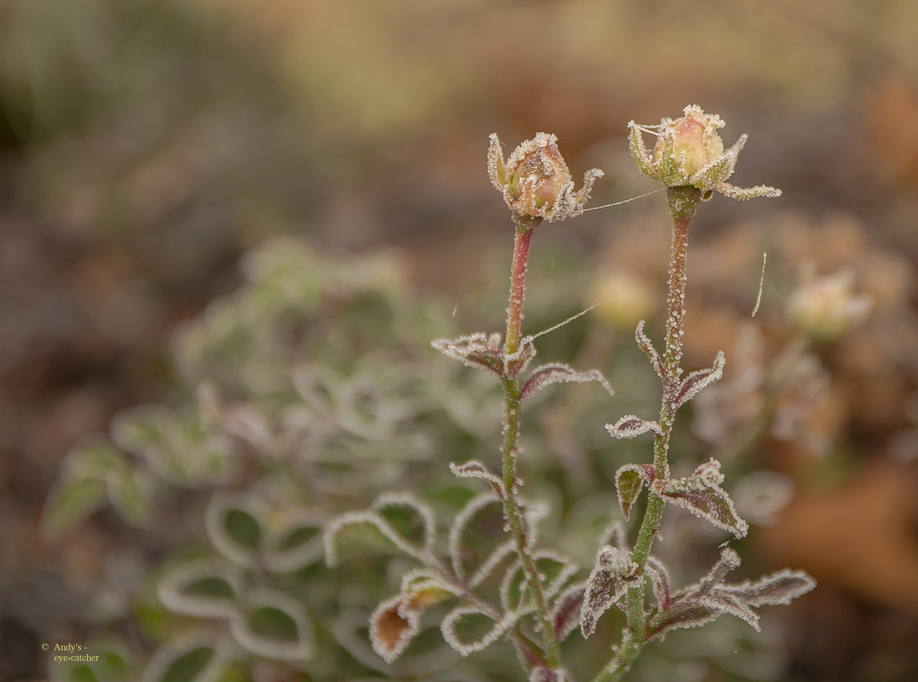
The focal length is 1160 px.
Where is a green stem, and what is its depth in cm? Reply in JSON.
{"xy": [512, 446], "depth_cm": 18.1}
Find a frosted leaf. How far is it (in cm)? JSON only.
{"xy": [770, 588], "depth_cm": 19.4}
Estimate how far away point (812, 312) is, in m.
0.256
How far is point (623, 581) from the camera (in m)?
0.179
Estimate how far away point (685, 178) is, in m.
0.168
